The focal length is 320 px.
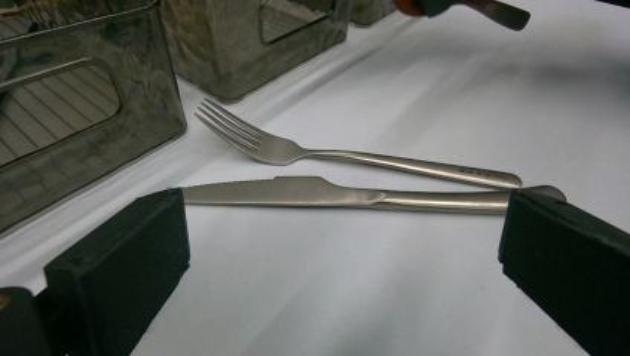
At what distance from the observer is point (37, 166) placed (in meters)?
0.14

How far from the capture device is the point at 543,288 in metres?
0.07

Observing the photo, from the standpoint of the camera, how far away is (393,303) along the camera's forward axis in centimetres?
14.0

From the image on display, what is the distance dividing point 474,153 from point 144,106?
20.0 centimetres

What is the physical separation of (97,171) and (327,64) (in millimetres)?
186

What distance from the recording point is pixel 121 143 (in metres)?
0.17

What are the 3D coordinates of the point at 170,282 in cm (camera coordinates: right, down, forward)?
(-3.3, 2.4, 7.4)

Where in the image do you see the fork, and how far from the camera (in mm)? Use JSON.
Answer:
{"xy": [351, 156], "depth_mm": 194}

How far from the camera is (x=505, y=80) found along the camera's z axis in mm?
275

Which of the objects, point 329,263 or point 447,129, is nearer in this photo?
point 329,263

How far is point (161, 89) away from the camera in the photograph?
0.17m

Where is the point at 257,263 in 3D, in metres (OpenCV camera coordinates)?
(-0.026, 0.039, 0.148)

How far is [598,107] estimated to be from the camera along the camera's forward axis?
25.7 centimetres

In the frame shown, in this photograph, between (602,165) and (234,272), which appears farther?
(602,165)

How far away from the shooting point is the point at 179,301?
0.441 ft

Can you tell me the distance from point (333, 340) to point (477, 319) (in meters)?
0.06

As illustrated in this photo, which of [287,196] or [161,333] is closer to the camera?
[161,333]

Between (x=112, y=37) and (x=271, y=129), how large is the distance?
0.10 metres
